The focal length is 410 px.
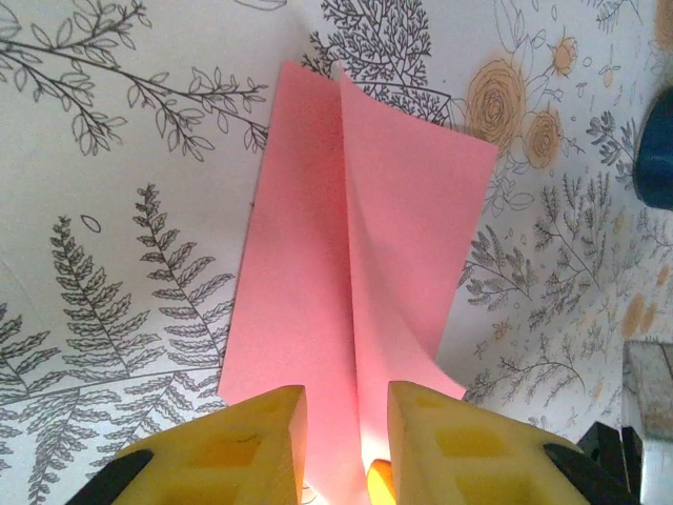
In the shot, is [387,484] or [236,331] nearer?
[236,331]

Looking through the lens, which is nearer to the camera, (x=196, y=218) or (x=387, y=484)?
(x=196, y=218)

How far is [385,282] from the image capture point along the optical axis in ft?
0.51

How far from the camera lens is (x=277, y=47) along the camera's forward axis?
0.11m

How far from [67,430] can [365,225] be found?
0.10 m

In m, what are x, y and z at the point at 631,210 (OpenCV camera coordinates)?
(0.199, -0.029, 0.278)

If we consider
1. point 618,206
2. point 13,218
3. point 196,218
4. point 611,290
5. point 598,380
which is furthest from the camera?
point 598,380

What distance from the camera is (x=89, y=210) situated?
9.5 cm

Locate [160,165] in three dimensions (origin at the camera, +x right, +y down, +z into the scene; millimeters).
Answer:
(-45, -22, 101)

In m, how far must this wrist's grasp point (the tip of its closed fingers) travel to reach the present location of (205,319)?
0.05

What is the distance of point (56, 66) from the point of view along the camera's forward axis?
85 mm

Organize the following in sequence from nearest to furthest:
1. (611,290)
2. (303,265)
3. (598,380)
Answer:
(303,265) < (611,290) < (598,380)

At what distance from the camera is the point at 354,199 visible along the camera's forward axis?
13.8 cm

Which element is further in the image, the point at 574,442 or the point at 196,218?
the point at 574,442

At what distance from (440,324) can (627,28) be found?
0.19 m

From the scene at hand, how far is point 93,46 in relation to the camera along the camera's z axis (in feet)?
0.29

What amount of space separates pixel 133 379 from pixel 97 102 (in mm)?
70

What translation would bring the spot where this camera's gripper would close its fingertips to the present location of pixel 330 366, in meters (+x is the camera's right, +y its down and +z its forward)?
(-0.005, 0.007, 0.057)

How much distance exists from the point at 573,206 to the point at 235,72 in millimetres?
201

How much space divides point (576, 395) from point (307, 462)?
237 millimetres

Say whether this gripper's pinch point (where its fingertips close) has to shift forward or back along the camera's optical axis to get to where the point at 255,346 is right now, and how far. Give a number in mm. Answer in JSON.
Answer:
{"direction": "forward", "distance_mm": 36}

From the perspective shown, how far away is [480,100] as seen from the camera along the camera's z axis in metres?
0.16

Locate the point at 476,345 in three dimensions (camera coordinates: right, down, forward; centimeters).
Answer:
(6.8, 4.6, 20.4)

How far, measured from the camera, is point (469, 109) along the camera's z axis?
0.527 ft

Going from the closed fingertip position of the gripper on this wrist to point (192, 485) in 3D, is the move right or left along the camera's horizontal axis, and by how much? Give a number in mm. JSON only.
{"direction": "left", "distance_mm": 23}

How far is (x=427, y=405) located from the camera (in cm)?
7.8
